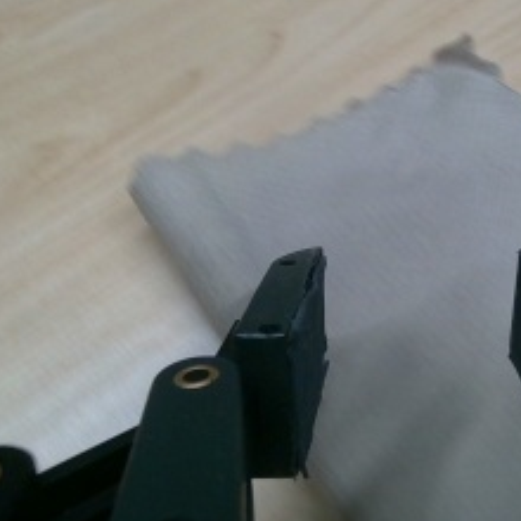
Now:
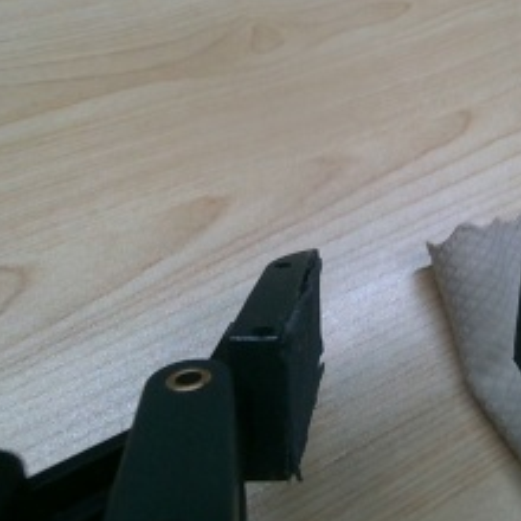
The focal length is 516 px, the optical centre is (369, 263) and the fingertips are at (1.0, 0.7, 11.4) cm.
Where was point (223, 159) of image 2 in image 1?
out of view
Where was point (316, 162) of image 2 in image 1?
[33, 147]
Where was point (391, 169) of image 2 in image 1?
[113, 138]
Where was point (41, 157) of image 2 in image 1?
out of view
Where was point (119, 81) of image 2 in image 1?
out of view
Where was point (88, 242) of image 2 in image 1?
out of view
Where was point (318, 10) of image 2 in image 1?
out of view
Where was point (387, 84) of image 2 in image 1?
[113, 59]
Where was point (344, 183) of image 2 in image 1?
[62, 162]
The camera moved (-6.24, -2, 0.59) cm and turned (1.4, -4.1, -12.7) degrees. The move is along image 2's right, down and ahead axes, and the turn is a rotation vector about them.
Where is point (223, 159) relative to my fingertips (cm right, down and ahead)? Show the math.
In image 1: out of view, so can't triangulate
Depth ≈ 14.8 cm
Right of the camera = (x - centre x) × depth / focal length = (223 - 369) × 14.8 / 516 = -4.2 cm
Down from the camera = (y - centre y) × depth / focal length = (159 - 263) × 14.8 / 516 = -3.0 cm
From the fingertips = (right, down, depth) - fingertips = (-4.2, -3.0, 14.8) - (1.0, 0.7, 11.4) = (-5.2, -3.7, 3.4) cm
Between the fingers? no
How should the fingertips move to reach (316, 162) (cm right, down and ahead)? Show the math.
In image 1: (33, 147)
Lens distortion: small
With the camera's turn undone = (33, 147) rotated by (-1.4, 4.1, 12.7) degrees = (115, 101)
Parallax in x = 115 - 316 = -201 px
Pixels from centre = 115 - 369 = -254 px
Depth = (focal length × move right - pixels from centre × move ahead) / parallax = (516 × (-6.24) - (-254) × 0.59) / (-201) = (-3219.84 - (-149.86)) / (-201) = -3069.98 / (-201) = 15.3 cm
Right of the camera = (x - centre x) × depth / focal length = (316 - 369) × 15.3 / 516 = -1.6 cm
Down from the camera = (y - centre y) × depth / focal length = (162 - 263) × 15.3 / 516 = -3.0 cm
From the fingertips = (right, down, depth) - fingertips = (-1.6, -3.0, 15.3) - (1.0, 0.7, 11.4) = (-2.6, -3.7, 3.9) cm
Between the fingers? no
